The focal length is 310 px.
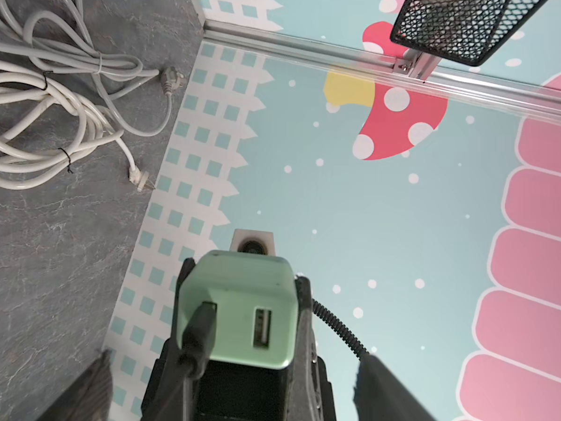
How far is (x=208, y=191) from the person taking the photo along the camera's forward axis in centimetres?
65.5

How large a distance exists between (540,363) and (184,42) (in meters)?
0.798

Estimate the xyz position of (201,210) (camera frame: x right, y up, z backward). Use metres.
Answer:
(-0.170, 0.002, -0.651)

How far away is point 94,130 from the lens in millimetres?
341

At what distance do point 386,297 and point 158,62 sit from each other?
0.557 m

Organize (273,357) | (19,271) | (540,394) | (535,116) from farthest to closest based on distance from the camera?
1. (535,116)
2. (540,394)
3. (19,271)
4. (273,357)

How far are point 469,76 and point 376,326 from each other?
0.461m

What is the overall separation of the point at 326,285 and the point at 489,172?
1.158 feet

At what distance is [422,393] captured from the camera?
594 mm

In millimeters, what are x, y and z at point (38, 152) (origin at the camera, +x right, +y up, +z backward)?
(-263, 59, -303)

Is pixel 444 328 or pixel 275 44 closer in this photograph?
pixel 444 328

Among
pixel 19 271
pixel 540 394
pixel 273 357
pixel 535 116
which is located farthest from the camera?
pixel 535 116

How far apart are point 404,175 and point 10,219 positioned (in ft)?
2.054

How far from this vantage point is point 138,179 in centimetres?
49.5

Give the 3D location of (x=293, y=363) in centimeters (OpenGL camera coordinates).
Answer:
(0.4, -5.7, -13.1)

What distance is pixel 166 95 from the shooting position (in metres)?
0.529

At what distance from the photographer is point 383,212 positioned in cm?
63.4

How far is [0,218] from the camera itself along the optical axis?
0.933 ft

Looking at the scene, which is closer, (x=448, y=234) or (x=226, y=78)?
(x=448, y=234)

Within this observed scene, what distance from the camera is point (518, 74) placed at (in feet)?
1.995

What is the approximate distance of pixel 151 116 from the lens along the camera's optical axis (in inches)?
19.74

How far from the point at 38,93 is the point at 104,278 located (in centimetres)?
33.3

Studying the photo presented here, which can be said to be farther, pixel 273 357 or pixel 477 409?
pixel 477 409
